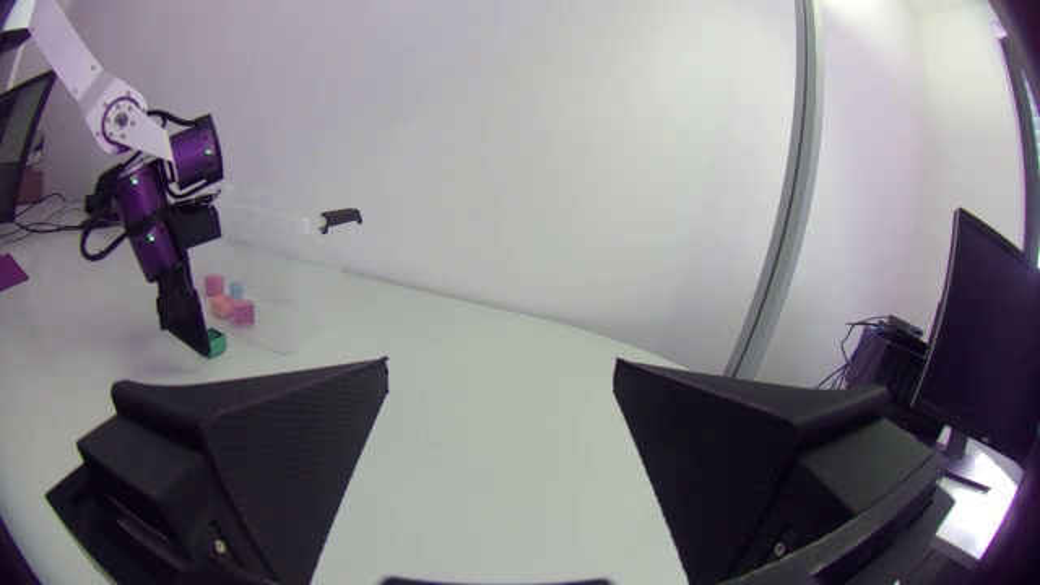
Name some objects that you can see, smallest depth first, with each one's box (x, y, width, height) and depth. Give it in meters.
1. clear plastic container: [188, 185, 155, 169]; 0.370 m
2. pink cube: [205, 275, 21, 22]; 0.375 m
3. pink cube: [211, 294, 21, 26]; 0.387 m
4. pink cube: [232, 299, 23, 28]; 0.387 m

